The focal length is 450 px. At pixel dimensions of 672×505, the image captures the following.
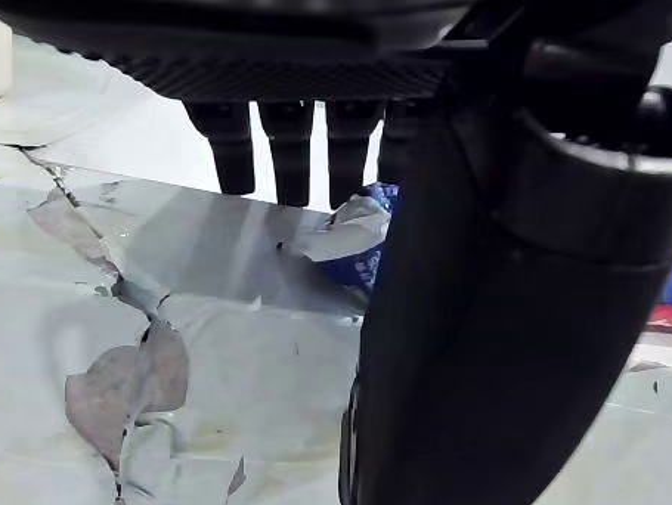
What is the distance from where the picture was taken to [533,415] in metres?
0.050

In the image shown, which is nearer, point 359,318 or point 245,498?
point 359,318

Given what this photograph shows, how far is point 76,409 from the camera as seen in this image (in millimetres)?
132

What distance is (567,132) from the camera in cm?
4.5

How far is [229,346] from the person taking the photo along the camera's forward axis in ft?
0.416

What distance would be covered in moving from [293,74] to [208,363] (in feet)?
0.292

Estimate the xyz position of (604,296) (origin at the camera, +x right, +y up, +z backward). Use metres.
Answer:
(0.026, -0.004, -0.042)

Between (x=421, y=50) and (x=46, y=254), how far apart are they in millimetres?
117

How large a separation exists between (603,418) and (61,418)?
0.166m

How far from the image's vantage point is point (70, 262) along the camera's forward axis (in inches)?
4.92

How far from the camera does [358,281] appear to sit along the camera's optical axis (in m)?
0.127

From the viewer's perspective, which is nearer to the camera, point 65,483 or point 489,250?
point 489,250

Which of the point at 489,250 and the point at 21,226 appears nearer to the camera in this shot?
the point at 489,250

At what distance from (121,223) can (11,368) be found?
0.161 ft

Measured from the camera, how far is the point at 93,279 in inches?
4.74

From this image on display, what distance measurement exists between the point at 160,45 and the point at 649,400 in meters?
0.168

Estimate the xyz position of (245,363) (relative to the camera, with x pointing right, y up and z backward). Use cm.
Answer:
(-2.5, -3.2, -12.9)

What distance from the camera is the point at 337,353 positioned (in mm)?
130

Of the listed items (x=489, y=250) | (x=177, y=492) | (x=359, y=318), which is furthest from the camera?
(x=177, y=492)

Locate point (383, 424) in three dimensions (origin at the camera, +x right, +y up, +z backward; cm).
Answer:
(0.6, -2.1, -5.5)

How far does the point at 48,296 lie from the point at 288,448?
3.18 inches

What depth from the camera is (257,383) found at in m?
0.132

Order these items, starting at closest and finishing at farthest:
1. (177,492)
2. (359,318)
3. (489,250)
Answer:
(489,250), (359,318), (177,492)
